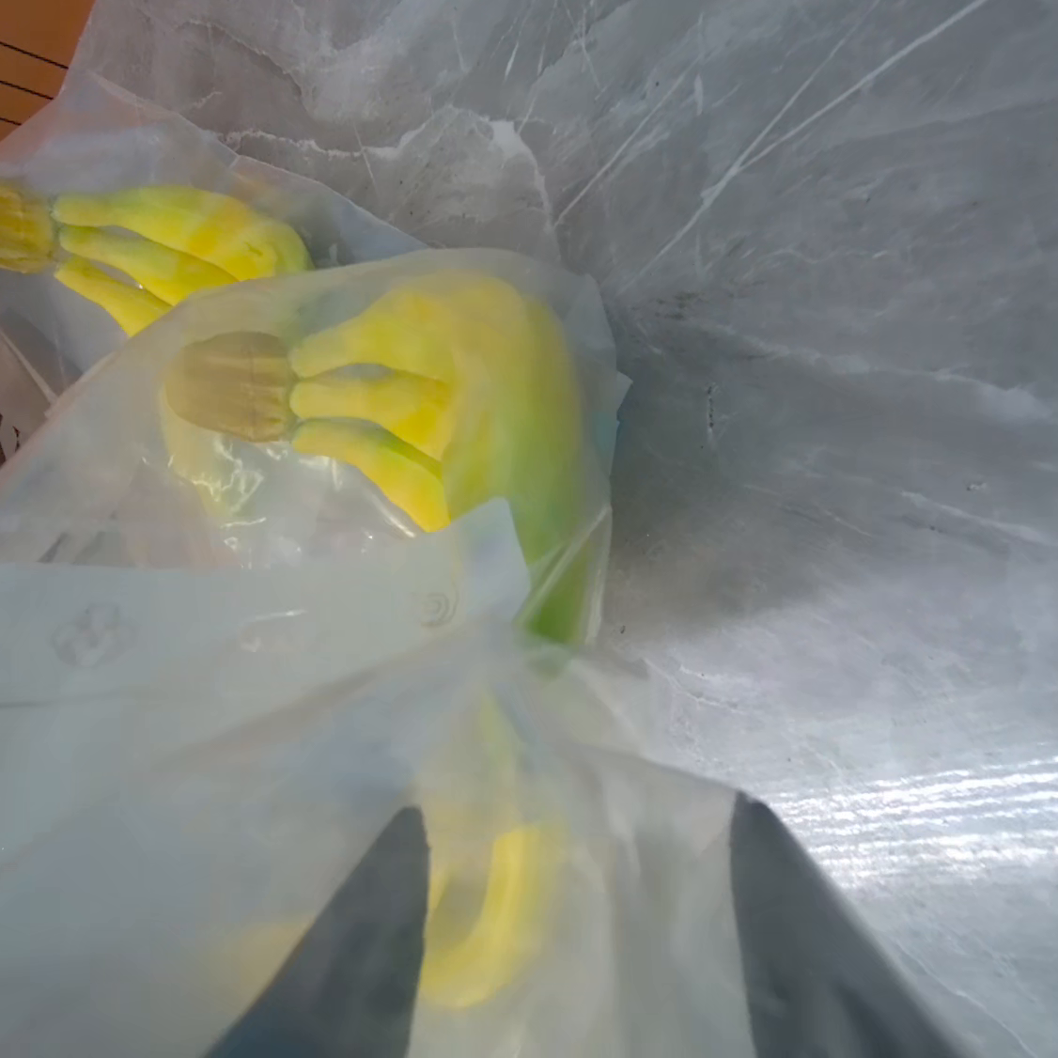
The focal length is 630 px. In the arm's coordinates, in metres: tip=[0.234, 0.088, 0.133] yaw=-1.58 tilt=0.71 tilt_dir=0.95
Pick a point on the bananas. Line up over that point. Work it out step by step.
Bananas: at (442, 400)
Spot straight below the gripper: (816, 631)
Error right in the image ~ -0.079 m
Error up in the image ~ 0.064 m
Image right, in the arm's axes = (cos(yaw), sin(yaw)) = (cos(-1.58), sin(-1.58)) = (-0.009, -1.000)
Image up, in the arm's axes = (-sin(yaw), cos(yaw)) = (1.000, -0.009)
Move = error right * image right + error up * image up = -0.079 * (-0.009, -1.000) + 0.064 * (1.000, -0.009) = (0.065, 0.078) m
Target = tip + move = (0.234, 0.088) + (0.065, 0.078) = (0.299, 0.166) m
Distance to move = sqrt(0.065**2 + 0.078**2) = 0.102 m
Lined up before moving (within 0.02 m)? 0.102 >= 0.02, so no
